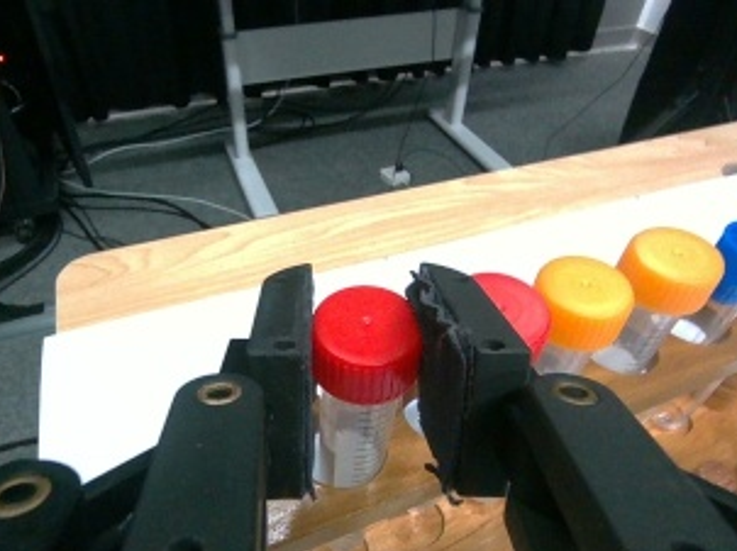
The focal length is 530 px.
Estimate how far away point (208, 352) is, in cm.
27.5
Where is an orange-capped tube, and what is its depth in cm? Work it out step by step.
Pixel: (586, 291)
Endpoints: (584, 257), (584, 364)
Apparent span = 364 - 257 = 107 px
Actual span: about 2.5 cm
Distance from the camera = focal length * actual span / apparent span = 530 * 2.5 / 107 = 12.4 cm
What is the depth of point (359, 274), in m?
0.320
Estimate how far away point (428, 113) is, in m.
1.921
